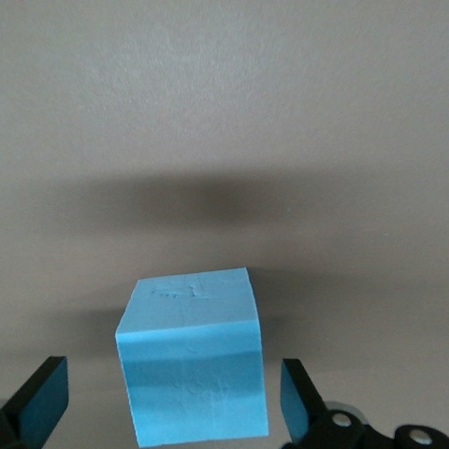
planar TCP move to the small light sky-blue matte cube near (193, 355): right: 0.8 cm, up: 1.6 cm
